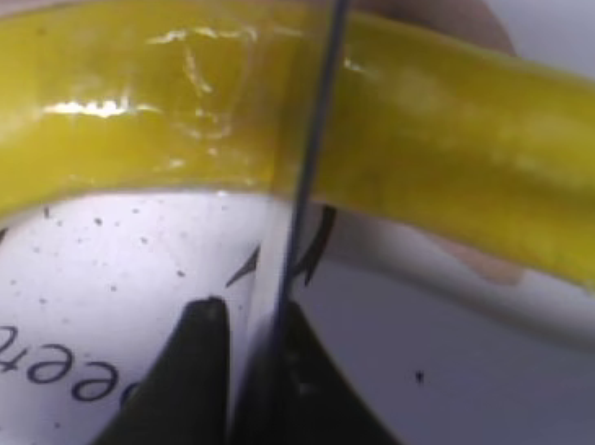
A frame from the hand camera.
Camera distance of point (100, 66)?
117 mm.
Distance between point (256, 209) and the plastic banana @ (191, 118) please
38 mm.
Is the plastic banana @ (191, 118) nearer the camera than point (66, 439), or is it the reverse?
The plastic banana @ (191, 118).
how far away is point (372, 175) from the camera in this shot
124 mm.
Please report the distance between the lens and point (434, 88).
121 mm.
